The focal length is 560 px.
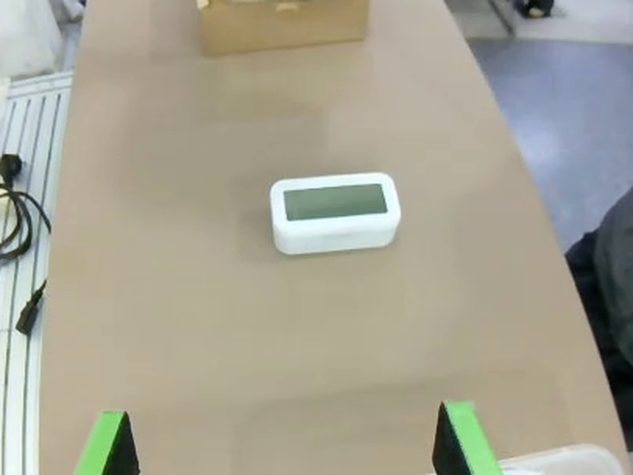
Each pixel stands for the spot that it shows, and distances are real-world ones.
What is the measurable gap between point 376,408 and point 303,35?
0.538m

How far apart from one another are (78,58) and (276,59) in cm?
30.8

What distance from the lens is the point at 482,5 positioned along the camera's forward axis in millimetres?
2399

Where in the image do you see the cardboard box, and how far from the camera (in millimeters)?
(278,25), 771 millimeters

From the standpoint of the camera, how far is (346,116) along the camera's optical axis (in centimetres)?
73.5

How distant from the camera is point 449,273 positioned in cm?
61.4

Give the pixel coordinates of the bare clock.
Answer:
[334, 214]

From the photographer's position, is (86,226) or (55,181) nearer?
(86,226)

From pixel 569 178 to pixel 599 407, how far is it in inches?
59.75

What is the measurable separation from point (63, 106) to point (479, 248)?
2.423 feet

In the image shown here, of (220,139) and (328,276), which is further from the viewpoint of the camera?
(220,139)

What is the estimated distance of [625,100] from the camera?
2.139 m

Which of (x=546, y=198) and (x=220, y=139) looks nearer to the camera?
(x=220, y=139)

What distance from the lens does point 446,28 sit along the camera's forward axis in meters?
0.853

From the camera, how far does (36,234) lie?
0.774 meters

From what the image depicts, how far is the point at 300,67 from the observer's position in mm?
785

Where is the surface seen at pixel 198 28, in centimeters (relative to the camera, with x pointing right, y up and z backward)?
(-17.9, 32.7, -83.1)

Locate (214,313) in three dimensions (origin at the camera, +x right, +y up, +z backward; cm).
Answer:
(-10.6, -7.9, -57.9)

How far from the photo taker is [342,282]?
603 mm
